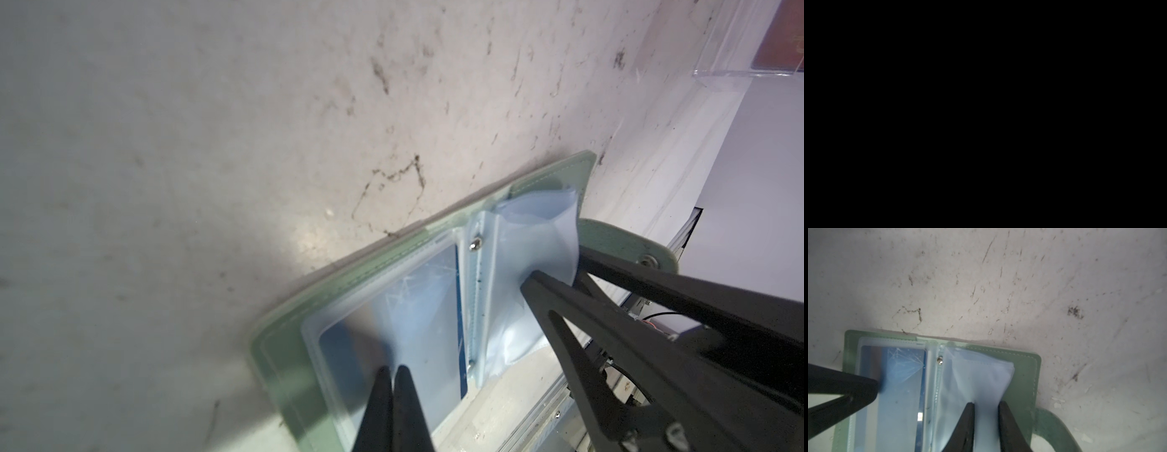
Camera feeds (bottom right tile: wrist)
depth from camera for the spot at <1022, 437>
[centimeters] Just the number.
6.3
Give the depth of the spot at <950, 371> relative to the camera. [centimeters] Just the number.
10.1
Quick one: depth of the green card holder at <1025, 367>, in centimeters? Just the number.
10.2
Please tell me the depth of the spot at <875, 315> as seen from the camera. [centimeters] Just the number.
10.7
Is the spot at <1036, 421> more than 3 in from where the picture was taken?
yes
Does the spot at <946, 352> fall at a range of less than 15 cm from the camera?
yes
